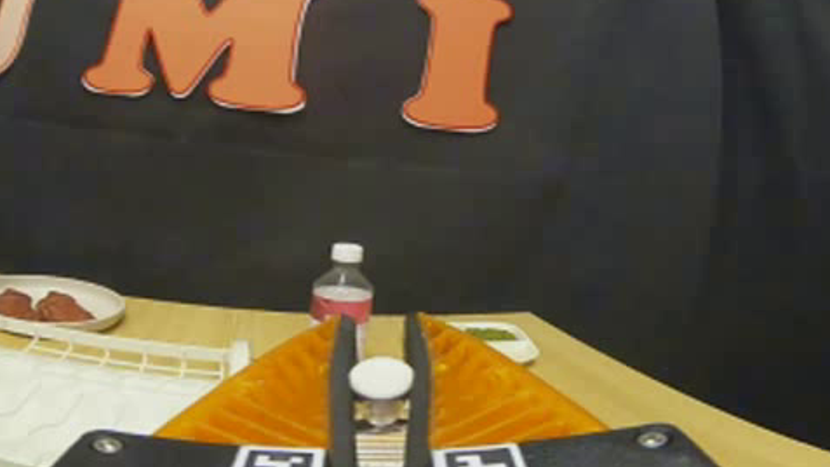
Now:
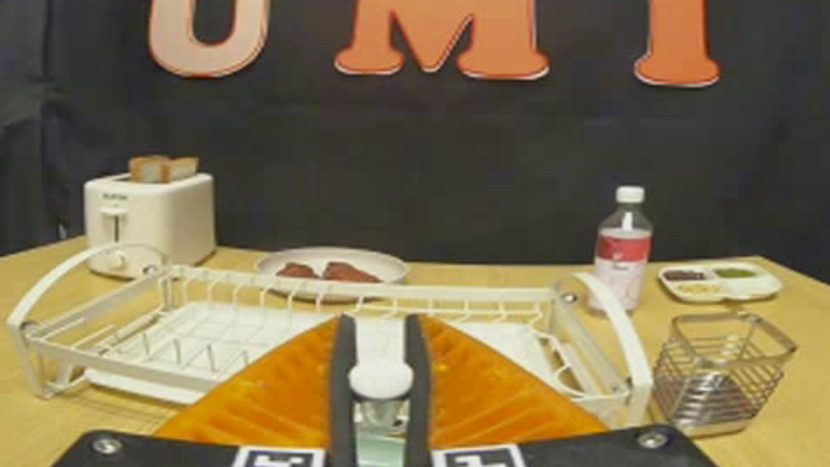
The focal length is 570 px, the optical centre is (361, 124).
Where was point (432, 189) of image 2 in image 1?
[169, 222]
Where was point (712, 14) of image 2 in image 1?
[499, 56]
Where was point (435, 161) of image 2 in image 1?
[174, 193]
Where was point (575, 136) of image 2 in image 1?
[328, 177]
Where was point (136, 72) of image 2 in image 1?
out of view
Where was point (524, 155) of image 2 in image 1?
[269, 195]
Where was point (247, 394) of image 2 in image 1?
on the gripper
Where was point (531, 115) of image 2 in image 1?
[284, 151]
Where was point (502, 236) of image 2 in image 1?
[241, 279]
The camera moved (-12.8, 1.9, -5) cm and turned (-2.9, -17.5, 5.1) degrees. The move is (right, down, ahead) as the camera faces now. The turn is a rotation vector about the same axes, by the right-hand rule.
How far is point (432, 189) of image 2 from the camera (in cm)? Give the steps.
In image 1: (169, 222)
Lens distortion: too large to triangulate
Depth by eye ~ 89.4 cm
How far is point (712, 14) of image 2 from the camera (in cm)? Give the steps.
In image 1: (499, 56)
Lens distortion: too large to triangulate
Depth by eye ~ 79.8 cm
